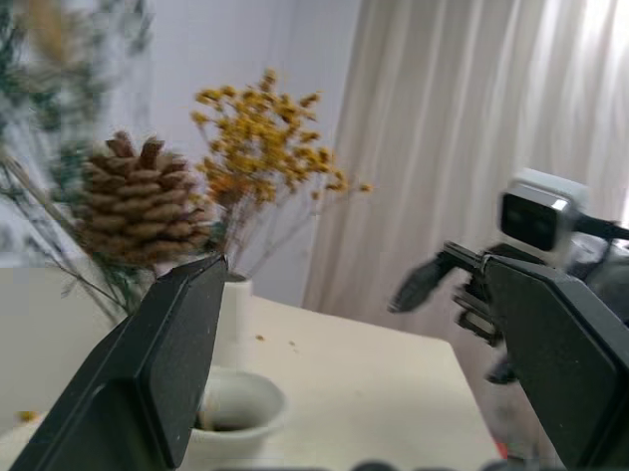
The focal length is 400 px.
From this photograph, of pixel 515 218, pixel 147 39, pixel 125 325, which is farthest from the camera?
pixel 147 39

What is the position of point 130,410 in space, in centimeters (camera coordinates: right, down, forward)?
(-2.9, 2.7, 6.1)

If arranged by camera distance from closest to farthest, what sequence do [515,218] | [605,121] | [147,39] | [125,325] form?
[125,325] → [515,218] → [147,39] → [605,121]

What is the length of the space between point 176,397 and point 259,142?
10.30 inches

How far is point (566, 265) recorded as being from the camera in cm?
27.5

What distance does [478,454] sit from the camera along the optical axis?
0.382 m

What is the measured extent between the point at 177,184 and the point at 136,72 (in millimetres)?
764

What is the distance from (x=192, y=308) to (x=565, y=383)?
0.071m

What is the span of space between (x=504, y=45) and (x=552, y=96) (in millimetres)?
252

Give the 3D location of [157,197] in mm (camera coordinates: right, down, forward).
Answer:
(-109, -26, 271)

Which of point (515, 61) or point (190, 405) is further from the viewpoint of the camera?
point (515, 61)

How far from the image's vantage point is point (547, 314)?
76mm

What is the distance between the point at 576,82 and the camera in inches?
52.50

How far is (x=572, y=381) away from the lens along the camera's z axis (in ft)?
0.226

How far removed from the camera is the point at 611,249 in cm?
27.6

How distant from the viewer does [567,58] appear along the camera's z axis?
1.340 m

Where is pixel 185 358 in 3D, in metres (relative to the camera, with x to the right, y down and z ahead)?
(-0.024, 0.023, 0.074)

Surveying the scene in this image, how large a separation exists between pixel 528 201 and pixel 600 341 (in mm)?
200

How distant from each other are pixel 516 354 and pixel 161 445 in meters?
0.075

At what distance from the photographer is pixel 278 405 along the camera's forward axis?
12.29 inches

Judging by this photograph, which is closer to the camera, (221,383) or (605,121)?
(221,383)

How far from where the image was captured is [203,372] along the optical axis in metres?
0.085
